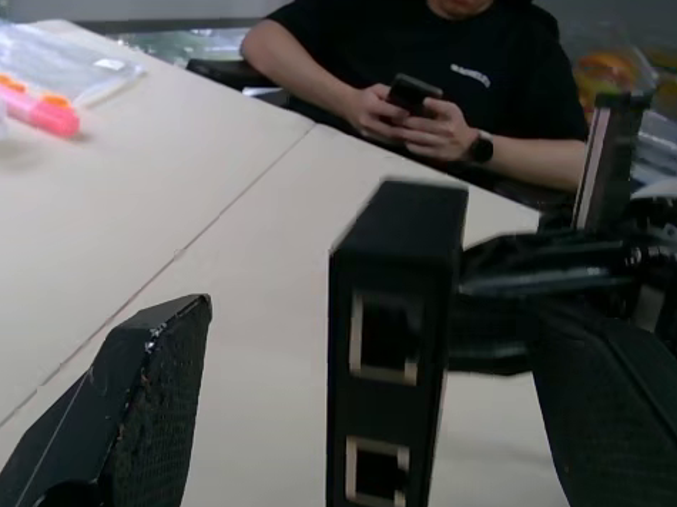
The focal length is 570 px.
Query: How much extra distance from the camera does point column 425, row 492 have compared with point column 659, row 372 in cm? No need to be exact. Say it as you would aloud.
Result: four centimetres
Query: How far from the camera would you say the black box located at column 396, row 359 is in cm? No need to be exact. Say it as you would aloud.
Result: ten centimetres
Query: Guess how far point column 235, row 178 is from the lens. [cm] No need to be exact. Say it as you would aloud.
Result: fifty-three centimetres
Query: Point column 7, row 161 vs point column 367, row 247: is the first one nearer the camera? (yes/no)
Result: no
Query: Tell me how far it is between the black box located at column 396, row 359 and point column 119, row 492. [cm] No need to be exact. Say it as you would aloud.
Result: five centimetres
Query: Determine whether point column 334, row 376 or point column 119, row 492 is closer to the camera.
Result: point column 119, row 492
Query: Checking: how far is point column 235, row 178 from point column 425, row 492 in cm? No need to be exact. Say it as you would aloud.
Result: forty-five centimetres
Query: Estimate the true distance between point column 659, row 372 and point column 334, row 376. [cm] No need to be exact. Say it as you would aloud.
Result: five centimetres
